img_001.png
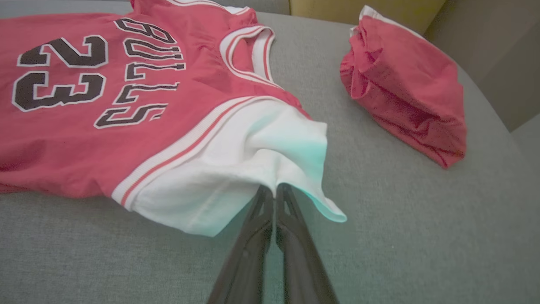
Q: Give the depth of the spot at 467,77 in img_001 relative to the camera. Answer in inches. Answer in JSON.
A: {"estimate_in": 15}
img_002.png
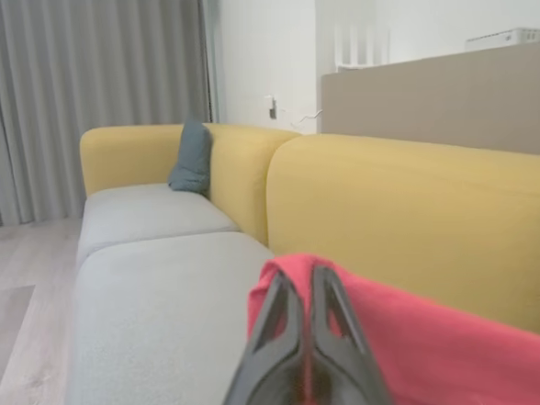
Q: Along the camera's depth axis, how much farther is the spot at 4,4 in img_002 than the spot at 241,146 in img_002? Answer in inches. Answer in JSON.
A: {"estimate_in": 49}
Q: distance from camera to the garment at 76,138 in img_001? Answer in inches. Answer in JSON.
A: {"estimate_in": 7}
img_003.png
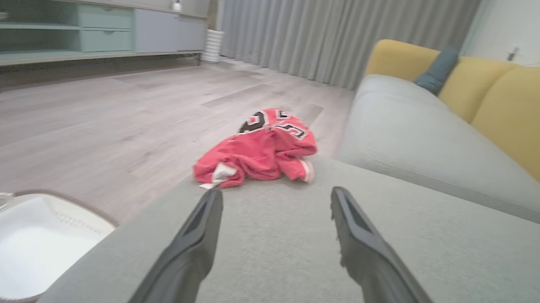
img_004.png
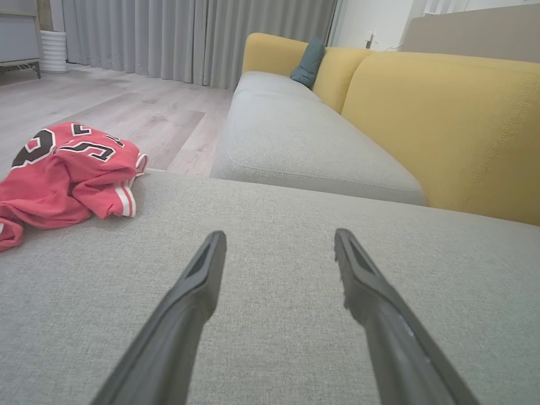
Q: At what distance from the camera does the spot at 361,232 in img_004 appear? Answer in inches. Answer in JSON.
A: {"estimate_in": 15}
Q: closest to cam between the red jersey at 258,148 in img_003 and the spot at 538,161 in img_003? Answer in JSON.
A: {"estimate": "red jersey at 258,148 in img_003"}
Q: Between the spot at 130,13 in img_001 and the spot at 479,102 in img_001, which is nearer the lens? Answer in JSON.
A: {"estimate": "spot at 130,13 in img_001"}
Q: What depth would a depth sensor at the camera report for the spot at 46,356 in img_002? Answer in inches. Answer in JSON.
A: {"estimate_in": 58}
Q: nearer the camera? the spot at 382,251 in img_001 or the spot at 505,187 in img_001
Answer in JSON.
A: {"estimate": "spot at 382,251 in img_001"}
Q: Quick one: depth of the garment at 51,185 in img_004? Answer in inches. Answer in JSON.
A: {"estimate_in": 12}
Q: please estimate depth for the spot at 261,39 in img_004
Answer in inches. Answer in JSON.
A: {"estimate_in": 101}
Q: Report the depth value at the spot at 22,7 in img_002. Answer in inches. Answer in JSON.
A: {"estimate_in": 124}
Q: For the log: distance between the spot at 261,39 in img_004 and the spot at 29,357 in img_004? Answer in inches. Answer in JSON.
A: {"estimate_in": 113}
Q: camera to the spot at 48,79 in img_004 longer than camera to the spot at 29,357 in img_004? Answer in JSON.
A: {"estimate": true}
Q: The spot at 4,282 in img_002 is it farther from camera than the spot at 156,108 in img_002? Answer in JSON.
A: {"estimate": false}
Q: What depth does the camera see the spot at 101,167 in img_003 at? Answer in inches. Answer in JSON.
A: {"estimate_in": 40}
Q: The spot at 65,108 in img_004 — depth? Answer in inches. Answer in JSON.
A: {"estimate_in": 71}
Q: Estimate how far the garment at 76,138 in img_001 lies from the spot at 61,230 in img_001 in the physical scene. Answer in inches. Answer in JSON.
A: {"estimate_in": 3}
